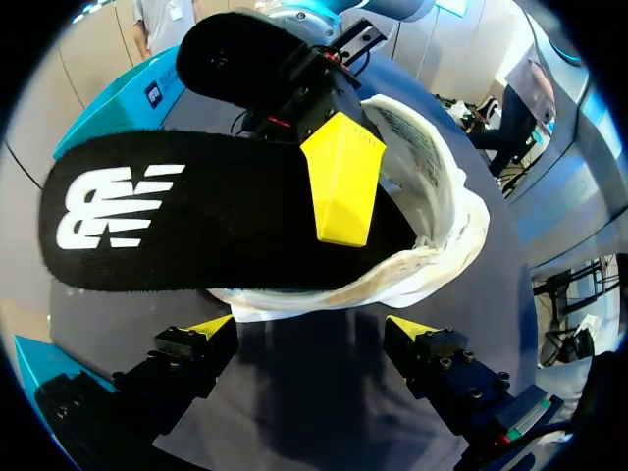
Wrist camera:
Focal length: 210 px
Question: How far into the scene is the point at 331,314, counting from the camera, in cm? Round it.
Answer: 18 cm

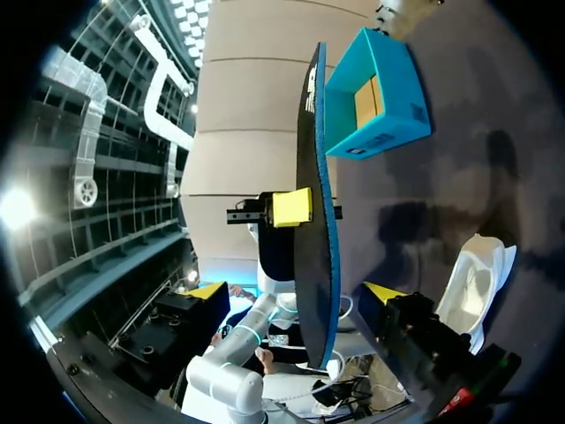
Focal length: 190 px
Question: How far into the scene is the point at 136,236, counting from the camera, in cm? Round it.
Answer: 403 cm

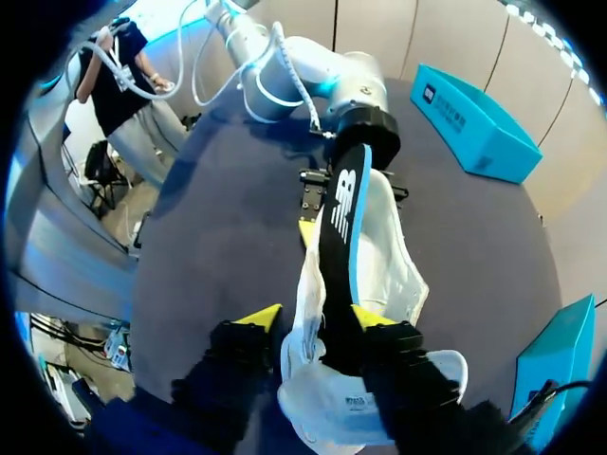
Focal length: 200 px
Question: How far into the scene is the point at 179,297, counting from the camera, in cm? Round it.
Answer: 21 cm

